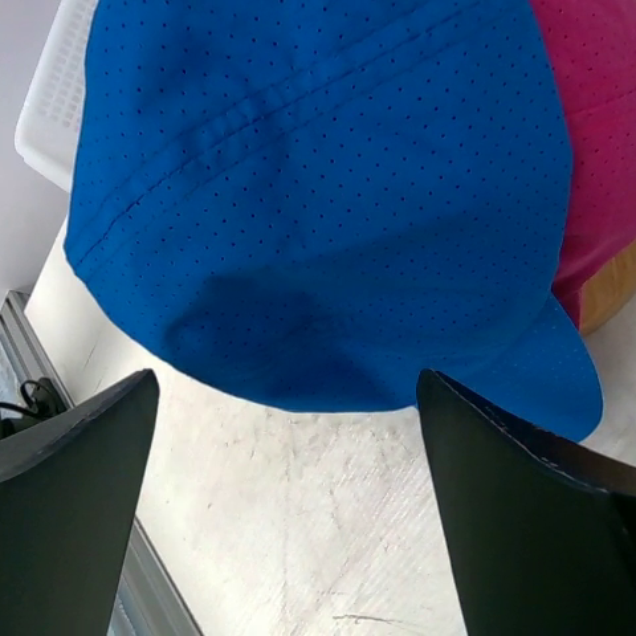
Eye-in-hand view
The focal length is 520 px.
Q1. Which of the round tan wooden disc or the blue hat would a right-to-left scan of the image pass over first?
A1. The round tan wooden disc.

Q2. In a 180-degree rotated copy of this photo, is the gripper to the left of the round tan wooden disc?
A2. No.

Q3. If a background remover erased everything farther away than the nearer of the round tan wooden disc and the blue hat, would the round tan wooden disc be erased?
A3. Yes.

